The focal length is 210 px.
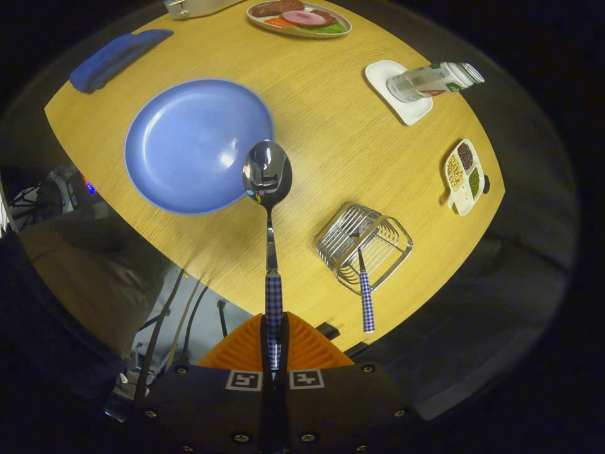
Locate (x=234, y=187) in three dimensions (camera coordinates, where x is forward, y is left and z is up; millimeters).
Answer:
(255, 88, 60)

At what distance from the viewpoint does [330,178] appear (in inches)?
11.52

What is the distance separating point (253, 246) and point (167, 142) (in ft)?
0.703

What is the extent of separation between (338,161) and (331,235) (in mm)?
124

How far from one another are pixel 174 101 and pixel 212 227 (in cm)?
22.0

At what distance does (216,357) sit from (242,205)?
23.0 centimetres

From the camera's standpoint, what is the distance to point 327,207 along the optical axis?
30.7cm

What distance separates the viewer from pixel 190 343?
106.8 centimetres

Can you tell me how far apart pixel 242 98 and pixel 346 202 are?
0.745 feet

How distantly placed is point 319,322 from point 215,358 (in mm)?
355

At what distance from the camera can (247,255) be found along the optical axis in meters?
0.297

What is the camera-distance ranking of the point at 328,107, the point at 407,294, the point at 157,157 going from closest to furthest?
the point at 157,157 → the point at 328,107 → the point at 407,294

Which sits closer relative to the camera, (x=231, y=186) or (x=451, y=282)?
(x=231, y=186)

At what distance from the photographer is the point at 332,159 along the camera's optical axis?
0.933 feet

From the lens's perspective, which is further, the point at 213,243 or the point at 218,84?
the point at 213,243

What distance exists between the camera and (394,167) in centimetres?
31.0

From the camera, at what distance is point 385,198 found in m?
0.324

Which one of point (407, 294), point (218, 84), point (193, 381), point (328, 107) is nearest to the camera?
point (193, 381)

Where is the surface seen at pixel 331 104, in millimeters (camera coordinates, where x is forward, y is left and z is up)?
(257, -50, 210)

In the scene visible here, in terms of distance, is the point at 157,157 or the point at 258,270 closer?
the point at 157,157

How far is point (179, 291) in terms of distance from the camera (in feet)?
3.325

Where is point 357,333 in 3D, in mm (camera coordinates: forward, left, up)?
(431, -144, -295)

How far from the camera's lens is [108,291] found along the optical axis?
22.0 centimetres
